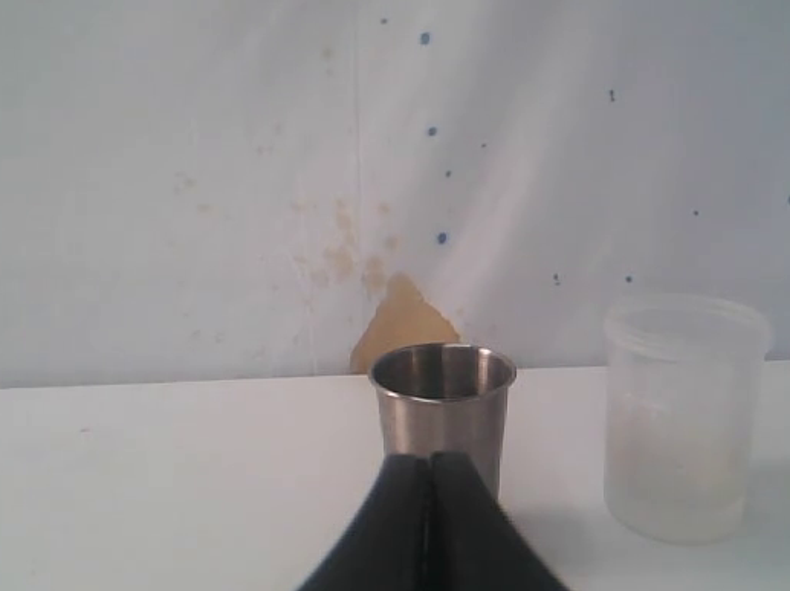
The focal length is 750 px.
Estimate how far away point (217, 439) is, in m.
0.612
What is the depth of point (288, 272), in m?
0.713
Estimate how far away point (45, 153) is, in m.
0.673
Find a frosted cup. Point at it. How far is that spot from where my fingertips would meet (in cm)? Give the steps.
Where the fingertips would meet: at (425, 495), depth ≈ 12.0 cm
Frosted cup: at (686, 355), depth ≈ 43.0 cm
Ahead = object depth - fingertip depth = 43.0 - 12.0 = 31.0 cm
Right of the fingertips ≈ 15.3 cm
Down from the fingertips ≈ 0.2 cm
Straight-line distance = sqrt(ahead^2 + right^2 + down^2) = sqrt(31.0^2 + 15.3^2 + 0.2^2) = 34.6 cm
